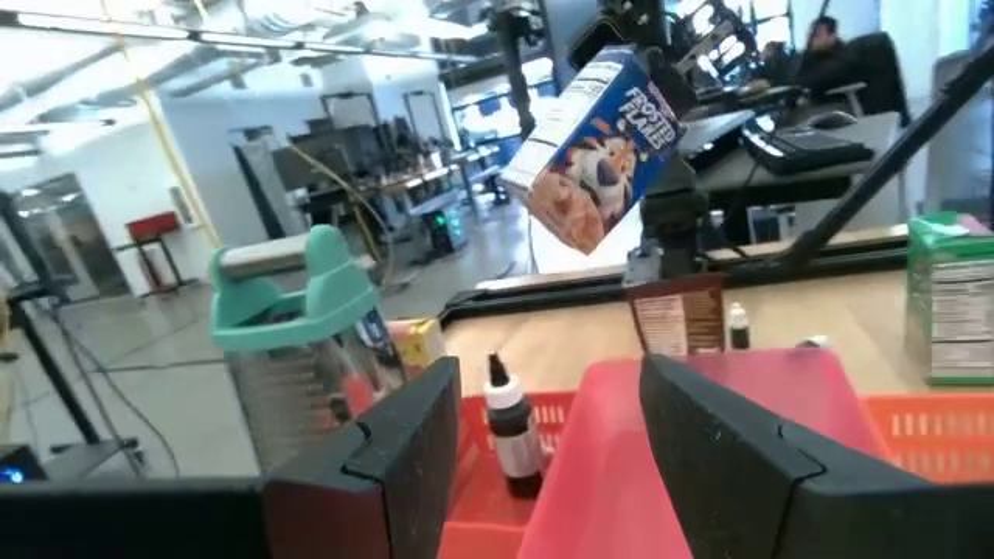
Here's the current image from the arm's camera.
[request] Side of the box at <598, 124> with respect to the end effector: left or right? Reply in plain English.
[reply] Right, that's it.
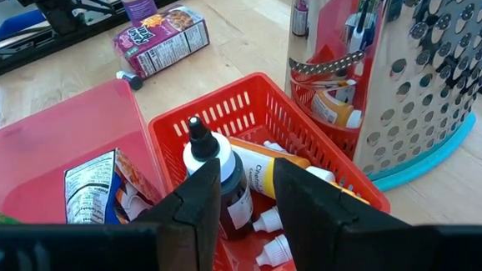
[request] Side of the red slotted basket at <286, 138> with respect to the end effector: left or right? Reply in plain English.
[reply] Right, that's it.
